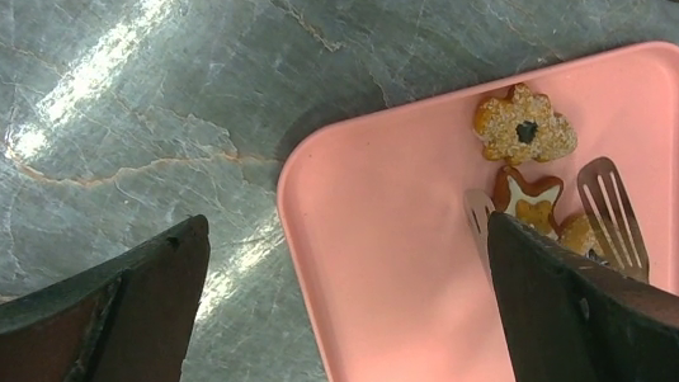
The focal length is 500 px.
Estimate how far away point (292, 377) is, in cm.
26.4
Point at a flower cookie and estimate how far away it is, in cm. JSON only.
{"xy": [518, 126], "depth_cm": 23.5}
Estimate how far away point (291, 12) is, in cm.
20.9
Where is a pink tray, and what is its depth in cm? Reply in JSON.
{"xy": [397, 291], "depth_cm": 25.9}
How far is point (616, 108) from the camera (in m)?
0.254
